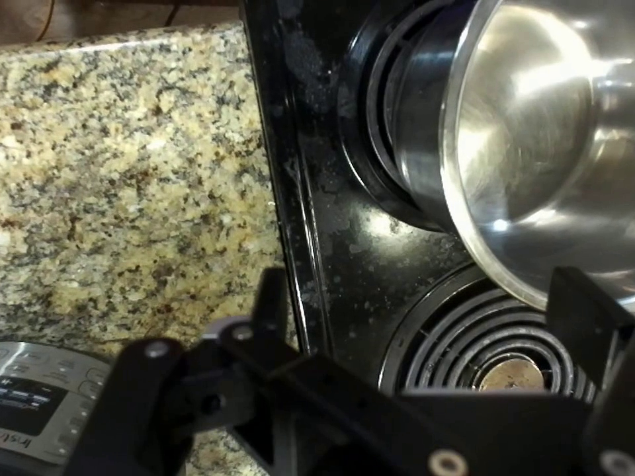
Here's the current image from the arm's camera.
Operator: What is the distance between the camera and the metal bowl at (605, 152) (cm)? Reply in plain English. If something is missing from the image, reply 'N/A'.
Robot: It's about 34.3cm away.
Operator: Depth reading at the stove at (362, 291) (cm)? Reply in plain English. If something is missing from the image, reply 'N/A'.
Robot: It's roughly 37.4cm from the lens.
